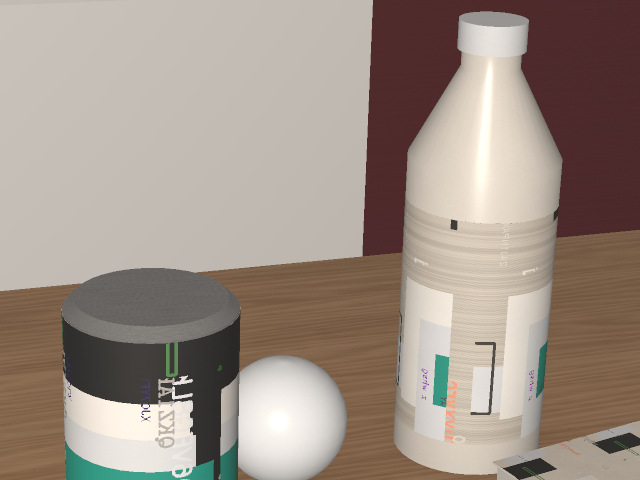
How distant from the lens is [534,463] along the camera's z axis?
74.7cm

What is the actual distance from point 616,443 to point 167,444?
248 mm

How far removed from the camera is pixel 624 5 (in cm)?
336.4

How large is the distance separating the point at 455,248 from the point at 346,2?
90.9 cm

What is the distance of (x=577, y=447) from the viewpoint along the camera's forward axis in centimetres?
76.3

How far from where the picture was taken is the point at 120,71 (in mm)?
1552

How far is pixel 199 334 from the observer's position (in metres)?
0.60

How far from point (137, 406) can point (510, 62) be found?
230 millimetres

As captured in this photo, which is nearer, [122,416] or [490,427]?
[122,416]

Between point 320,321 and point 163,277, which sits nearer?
point 163,277

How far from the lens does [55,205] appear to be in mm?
1574

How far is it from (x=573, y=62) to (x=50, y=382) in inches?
104.14

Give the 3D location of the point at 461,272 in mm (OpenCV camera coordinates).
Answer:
(61, 14, 728)

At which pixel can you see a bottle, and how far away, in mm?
(477,261), 725 mm

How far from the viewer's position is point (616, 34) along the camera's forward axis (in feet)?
11.09

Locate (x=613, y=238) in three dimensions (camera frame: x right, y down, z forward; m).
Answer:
(0.185, -0.001, 1.064)

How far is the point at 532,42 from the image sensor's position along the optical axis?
3.32 metres
